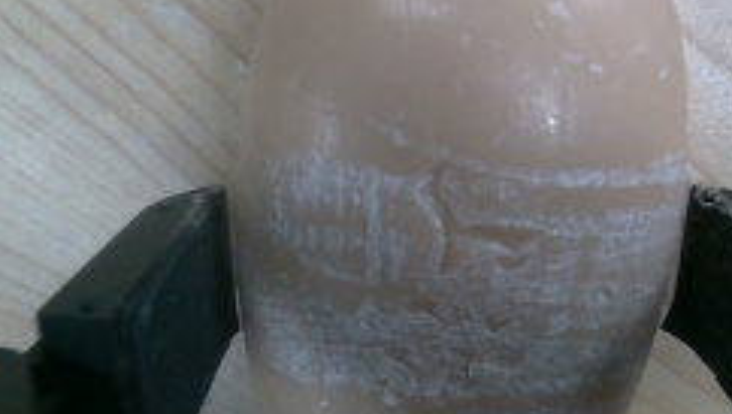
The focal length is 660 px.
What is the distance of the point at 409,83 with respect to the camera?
6.9 cm

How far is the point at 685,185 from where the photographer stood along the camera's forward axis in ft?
0.263

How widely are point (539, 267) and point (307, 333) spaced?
0.095 feet

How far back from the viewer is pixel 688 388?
11.0 cm

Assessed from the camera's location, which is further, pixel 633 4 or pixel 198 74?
pixel 198 74

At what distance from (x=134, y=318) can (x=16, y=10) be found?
0.061 metres

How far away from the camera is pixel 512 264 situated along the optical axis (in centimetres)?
7.3

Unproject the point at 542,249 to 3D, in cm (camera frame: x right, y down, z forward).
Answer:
(2.0, 0.5, 7.3)

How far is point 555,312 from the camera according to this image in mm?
75

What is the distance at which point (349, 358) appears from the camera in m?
0.079

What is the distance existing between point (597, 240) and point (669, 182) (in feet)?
0.042

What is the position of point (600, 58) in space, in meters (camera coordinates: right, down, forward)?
(0.025, -0.016, 0.069)

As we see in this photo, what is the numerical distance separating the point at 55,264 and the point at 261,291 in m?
0.048

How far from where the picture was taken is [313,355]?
81mm

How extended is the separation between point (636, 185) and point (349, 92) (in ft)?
0.113

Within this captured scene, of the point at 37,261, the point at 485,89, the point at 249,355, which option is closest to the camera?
the point at 485,89

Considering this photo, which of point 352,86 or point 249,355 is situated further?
point 249,355

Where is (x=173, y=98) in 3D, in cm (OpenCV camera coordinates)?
(-2.9, -1.6, 10.2)

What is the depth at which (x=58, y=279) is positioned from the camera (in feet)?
0.369

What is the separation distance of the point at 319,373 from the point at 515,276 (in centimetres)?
2.7

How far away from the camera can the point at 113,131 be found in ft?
0.342

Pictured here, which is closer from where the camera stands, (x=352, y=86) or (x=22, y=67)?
(x=352, y=86)

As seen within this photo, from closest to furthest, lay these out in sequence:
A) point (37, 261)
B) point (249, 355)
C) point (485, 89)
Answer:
point (485, 89) < point (249, 355) < point (37, 261)
